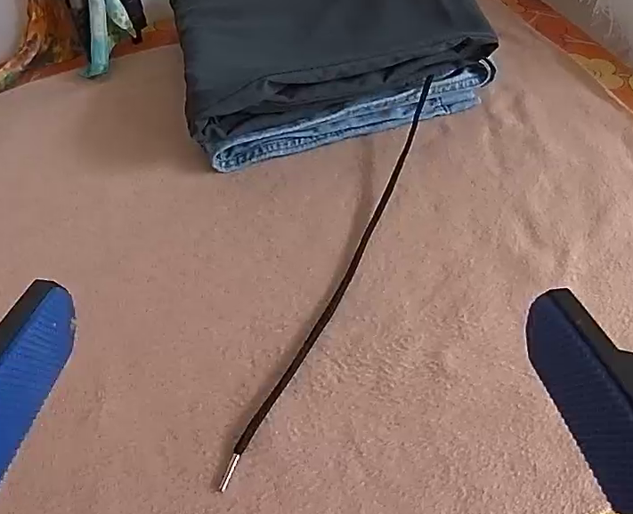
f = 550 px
Question: Give the 3D distance separating the point at column 54, row 176 and the point at column 439, row 78. Use centimeters. Tell me briefly.
Answer: Straight line: 31.5 centimeters.

Question: Tell me the distance from the camera to the point at column 439, row 78. Use centimeters. Tell me briefly.
Answer: It's about 39.5 centimeters away.

Question: More than 80 centimeters between the camera and the point at column 228, row 117? (Y/N)
Answer: N

Question: If you measured straight from the point at column 114, row 154 to the point at column 571, row 147 with a ruler, what would you get? Use centimeters. Tell me briefly.
Answer: The distance is about 35.6 centimeters.

Question: how far the point at column 134, row 318 from the point at column 218, row 98
Use centimeters. Tell me briefly.
Answer: Around 16.8 centimeters, point to point.

Question: What is the distance between the camera and the point at column 54, row 176? Use centimeters. Tell me briefly.
Answer: 40.9 centimeters, roughly.

